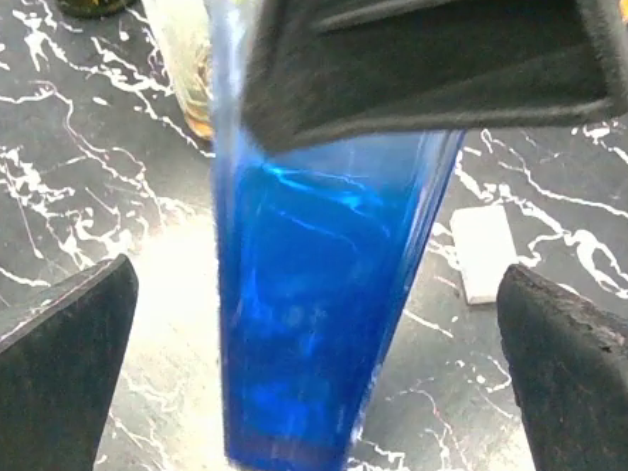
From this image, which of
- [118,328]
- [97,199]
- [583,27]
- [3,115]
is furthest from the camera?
[3,115]

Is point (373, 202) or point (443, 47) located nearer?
point (443, 47)

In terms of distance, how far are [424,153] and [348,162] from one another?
0.02 metres

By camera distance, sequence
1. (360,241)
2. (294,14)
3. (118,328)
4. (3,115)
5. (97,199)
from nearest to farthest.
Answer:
(294,14) < (118,328) < (360,241) < (97,199) < (3,115)

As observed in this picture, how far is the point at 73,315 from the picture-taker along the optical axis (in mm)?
115

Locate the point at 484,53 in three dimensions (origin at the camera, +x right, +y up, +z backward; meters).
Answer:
(0.028, 0.030, -0.099)

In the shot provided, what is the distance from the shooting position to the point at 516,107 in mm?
95

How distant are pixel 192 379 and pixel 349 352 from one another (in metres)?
0.18

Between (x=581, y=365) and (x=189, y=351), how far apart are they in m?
0.28

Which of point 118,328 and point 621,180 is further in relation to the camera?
point 621,180

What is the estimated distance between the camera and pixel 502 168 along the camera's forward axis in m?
0.40

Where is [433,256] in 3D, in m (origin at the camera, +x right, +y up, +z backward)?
(0.073, -0.012, -0.377)

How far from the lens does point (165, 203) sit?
15.41 inches

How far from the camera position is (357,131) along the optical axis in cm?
11.8

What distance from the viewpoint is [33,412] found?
0.10 meters

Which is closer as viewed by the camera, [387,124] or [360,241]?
[387,124]

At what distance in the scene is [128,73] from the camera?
434 millimetres

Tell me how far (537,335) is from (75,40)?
16.73 inches

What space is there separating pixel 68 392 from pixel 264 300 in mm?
76

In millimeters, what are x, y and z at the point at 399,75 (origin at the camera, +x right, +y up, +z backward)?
(15, 29, -109)

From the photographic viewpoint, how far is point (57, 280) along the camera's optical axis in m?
0.37

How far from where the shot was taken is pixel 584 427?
10.2 centimetres

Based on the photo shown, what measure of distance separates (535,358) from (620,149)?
33.6cm
